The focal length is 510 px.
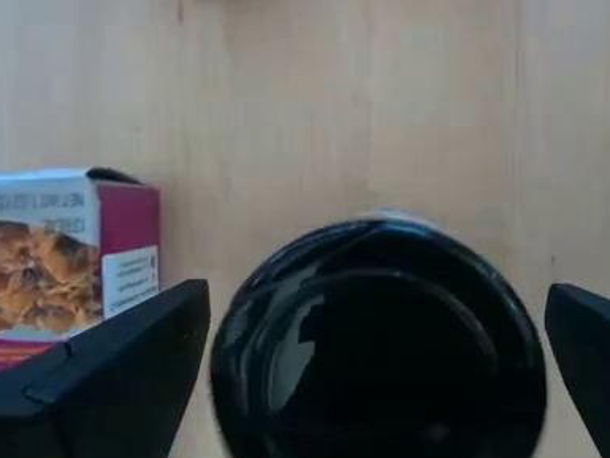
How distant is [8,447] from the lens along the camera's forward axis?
0.173 ft

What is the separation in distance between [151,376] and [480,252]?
0.381 feet

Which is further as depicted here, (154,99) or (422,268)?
(154,99)

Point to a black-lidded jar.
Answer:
(381,360)

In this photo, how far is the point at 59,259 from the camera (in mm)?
140

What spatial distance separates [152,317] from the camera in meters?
0.086

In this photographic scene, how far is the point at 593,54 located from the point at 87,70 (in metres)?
0.169

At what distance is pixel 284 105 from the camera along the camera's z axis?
171 mm

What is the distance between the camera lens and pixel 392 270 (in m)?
0.067

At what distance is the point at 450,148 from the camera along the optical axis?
0.537ft

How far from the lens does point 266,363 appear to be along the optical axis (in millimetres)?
68

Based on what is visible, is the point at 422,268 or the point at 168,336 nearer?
the point at 422,268

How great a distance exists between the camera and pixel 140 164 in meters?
0.179

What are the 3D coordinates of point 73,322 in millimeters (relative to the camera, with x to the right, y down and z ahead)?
(-62, 25, 140)

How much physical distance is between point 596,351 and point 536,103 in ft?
0.321

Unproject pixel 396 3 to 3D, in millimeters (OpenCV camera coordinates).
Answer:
(30, -74, 164)

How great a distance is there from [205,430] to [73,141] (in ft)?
0.362

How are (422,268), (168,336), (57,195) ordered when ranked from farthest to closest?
1. (57,195)
2. (168,336)
3. (422,268)
